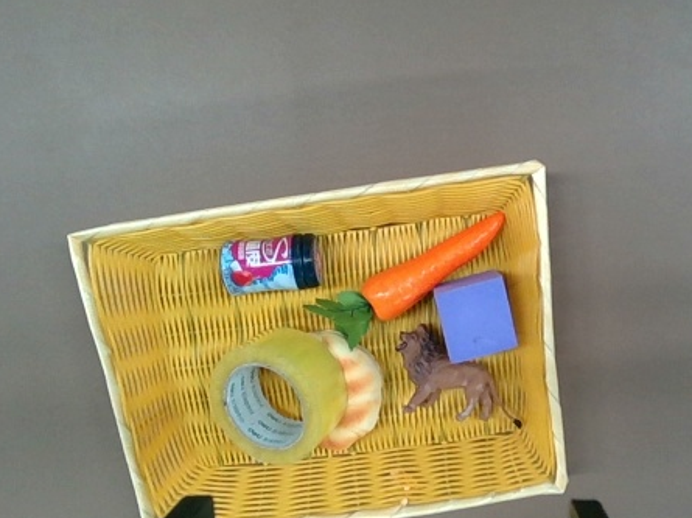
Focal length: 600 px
**Question:** If detections are sorted by top-left-origin y in descending order, which comes first, the toy carrot or the tape?
**Answer:** the tape

**Question:** If the purple block @ (473, 304) and the tape swapped places, which way would the purple block @ (473, 304) have to move across the image, right or left?
**Answer:** left

**Question:** If the toy carrot rolls and bumps the tape, does the tape get pushed left or right as the camera sees it?
**Answer:** left

